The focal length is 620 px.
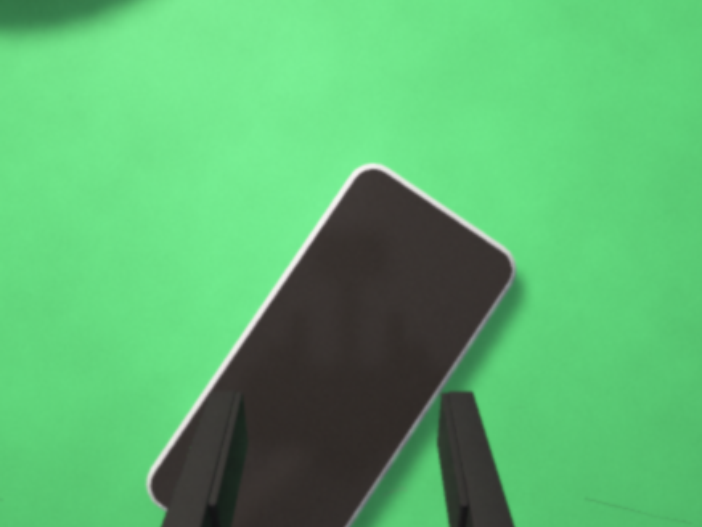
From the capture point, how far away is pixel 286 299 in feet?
0.76

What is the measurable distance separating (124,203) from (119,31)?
0.07 meters

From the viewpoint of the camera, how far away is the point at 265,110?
0.24 meters

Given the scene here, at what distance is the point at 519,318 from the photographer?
23.9cm

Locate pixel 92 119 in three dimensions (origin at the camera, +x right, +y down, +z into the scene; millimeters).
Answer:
(-101, -56, 238)

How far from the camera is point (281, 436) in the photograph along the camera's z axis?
23.1 centimetres

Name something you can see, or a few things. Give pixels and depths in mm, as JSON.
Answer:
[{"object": "phone", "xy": [344, 368], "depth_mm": 231}]

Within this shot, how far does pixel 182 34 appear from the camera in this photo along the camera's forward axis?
23.7 cm

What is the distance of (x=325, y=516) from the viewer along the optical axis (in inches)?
9.13

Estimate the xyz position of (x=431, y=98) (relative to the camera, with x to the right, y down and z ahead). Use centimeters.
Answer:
(3.1, -6.4, 23.8)

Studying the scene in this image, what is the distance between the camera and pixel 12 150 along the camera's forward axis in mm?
238

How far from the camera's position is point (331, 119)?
0.24 m
